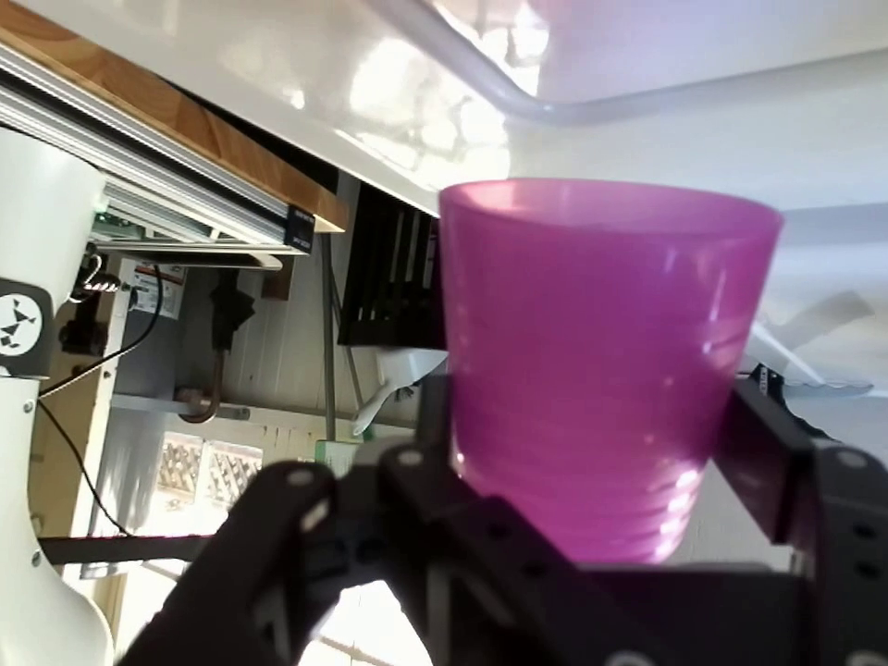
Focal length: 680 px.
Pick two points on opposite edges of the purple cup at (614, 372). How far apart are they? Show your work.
Physical size: about 6.1 cm
Edge pixels: (450, 364), (732, 378)
Apparent size = sqrt((732 - 450)^2 + (378 - 364)^2) = 282 px
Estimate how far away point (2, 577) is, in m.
0.419
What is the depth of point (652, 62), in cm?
16.2
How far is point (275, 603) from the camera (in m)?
0.090
